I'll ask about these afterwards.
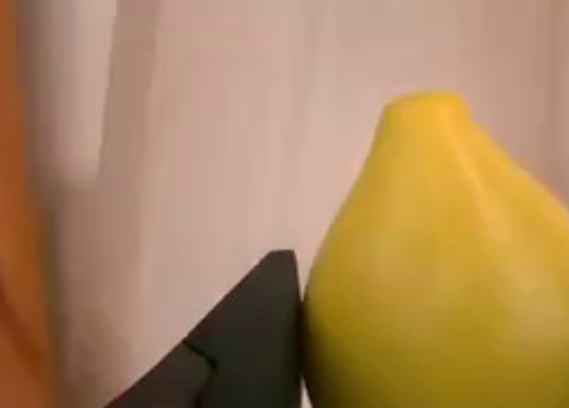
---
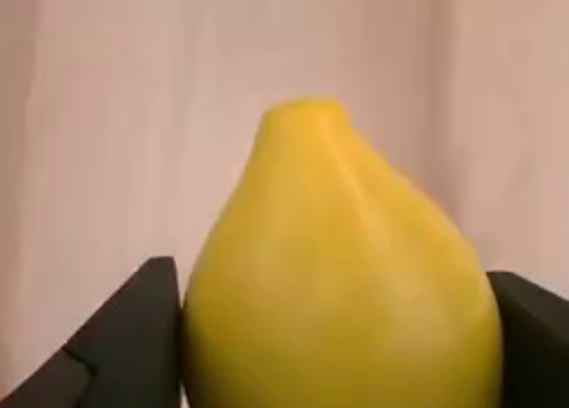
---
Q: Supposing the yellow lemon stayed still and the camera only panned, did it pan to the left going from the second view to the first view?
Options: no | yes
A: yes
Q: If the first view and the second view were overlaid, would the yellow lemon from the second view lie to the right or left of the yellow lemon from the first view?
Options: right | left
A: left
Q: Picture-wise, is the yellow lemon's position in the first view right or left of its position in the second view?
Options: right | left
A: right
